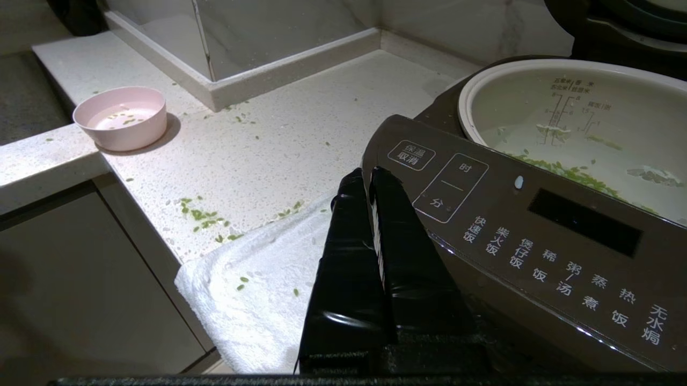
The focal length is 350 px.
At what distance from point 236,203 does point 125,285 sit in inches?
16.41

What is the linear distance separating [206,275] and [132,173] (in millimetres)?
216

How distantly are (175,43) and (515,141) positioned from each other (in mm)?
568

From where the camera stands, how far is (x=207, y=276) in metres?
0.35

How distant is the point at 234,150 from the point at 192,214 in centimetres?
12.8

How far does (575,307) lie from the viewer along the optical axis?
13.0 centimetres

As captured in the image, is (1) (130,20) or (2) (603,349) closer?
(2) (603,349)

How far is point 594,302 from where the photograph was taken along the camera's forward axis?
13.1 centimetres

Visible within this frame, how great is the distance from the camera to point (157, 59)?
0.66 meters

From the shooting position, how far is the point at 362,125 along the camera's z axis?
562 millimetres

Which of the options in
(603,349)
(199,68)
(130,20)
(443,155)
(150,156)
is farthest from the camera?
(130,20)

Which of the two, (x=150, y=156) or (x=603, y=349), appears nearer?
(x=603, y=349)

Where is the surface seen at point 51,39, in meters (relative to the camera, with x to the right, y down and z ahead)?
(-0.650, -0.350, 0.766)

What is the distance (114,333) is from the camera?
720mm

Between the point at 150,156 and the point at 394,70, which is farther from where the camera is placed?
the point at 394,70

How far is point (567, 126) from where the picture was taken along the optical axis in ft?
1.24

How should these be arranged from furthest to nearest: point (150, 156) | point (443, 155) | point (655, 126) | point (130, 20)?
point (130, 20) → point (150, 156) → point (655, 126) → point (443, 155)

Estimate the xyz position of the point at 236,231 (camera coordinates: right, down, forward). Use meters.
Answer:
(-0.125, 0.039, 0.400)

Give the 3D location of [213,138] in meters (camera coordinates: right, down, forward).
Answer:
(-0.201, -0.090, 0.527)

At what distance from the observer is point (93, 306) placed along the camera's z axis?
0.65 metres

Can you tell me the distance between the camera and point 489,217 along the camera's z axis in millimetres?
160

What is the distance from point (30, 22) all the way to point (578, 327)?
1.14 metres

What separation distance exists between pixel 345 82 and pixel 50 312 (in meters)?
0.66
